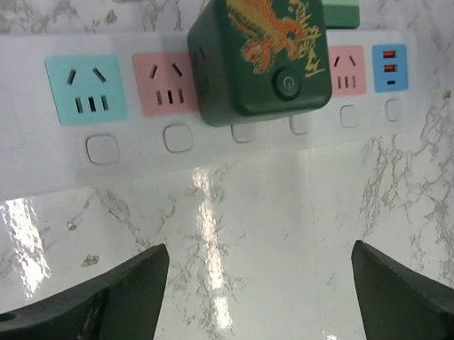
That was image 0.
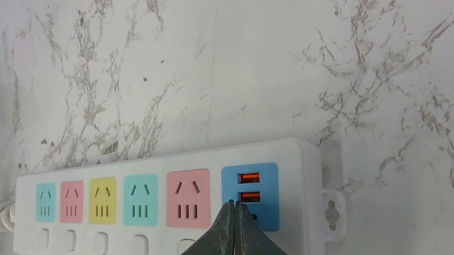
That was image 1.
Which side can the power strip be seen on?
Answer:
left
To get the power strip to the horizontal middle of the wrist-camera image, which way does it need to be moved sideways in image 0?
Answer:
right
